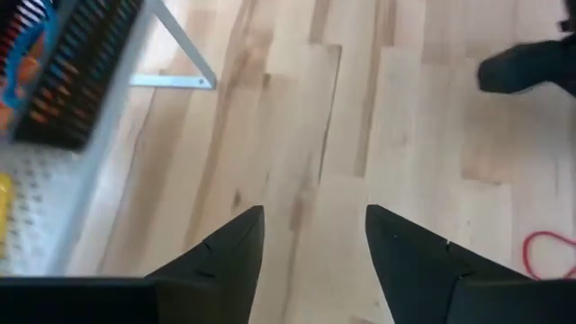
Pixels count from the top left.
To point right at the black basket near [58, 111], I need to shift 0.14 m left and 0.03 m up.
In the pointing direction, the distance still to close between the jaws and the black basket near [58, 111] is 0.07 m.
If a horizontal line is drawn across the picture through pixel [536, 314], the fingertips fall above it.
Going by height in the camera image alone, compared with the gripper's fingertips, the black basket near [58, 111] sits higher.
